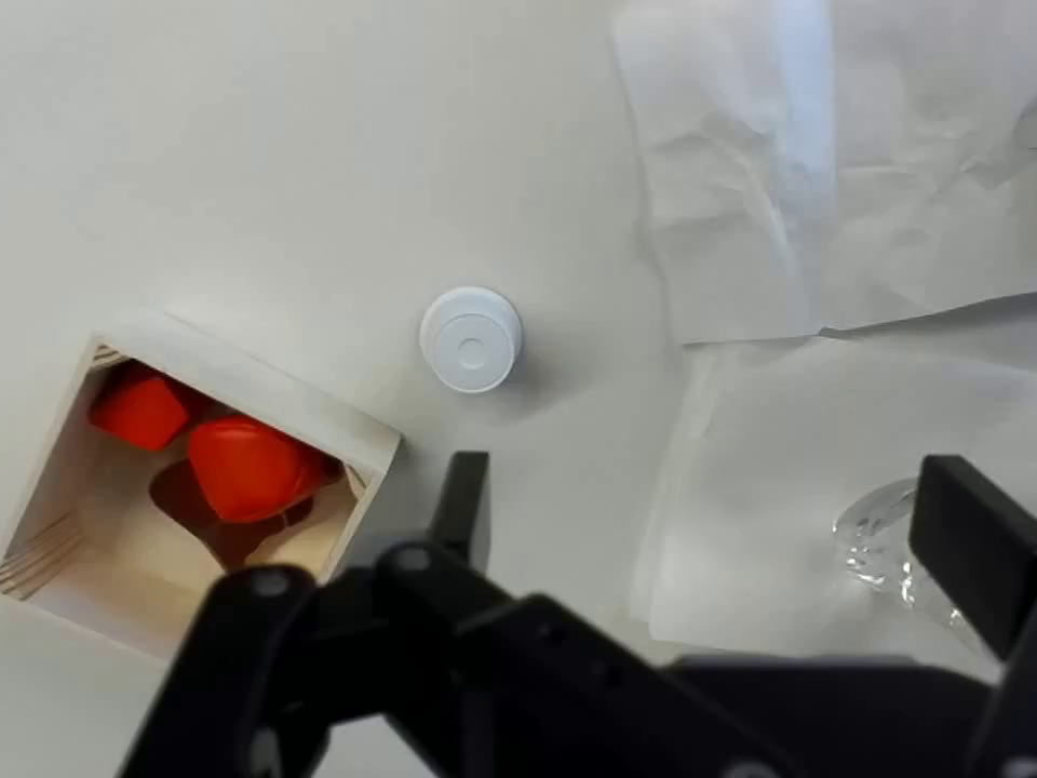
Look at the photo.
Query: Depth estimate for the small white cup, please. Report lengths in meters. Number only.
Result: 0.350
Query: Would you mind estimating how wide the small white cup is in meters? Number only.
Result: 0.048
